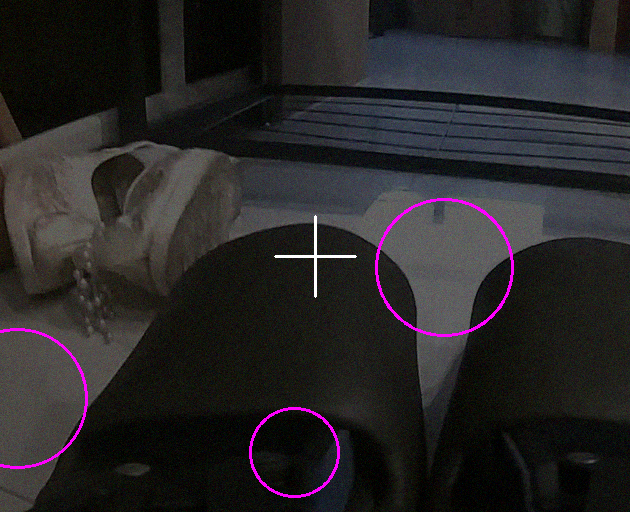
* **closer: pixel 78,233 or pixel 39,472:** Pixel 39,472.
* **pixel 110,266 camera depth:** 0.336 m.
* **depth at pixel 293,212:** 0.525 m.
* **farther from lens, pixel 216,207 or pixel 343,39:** Pixel 343,39.
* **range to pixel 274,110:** 0.840 m.
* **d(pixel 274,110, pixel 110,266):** 0.546 m.
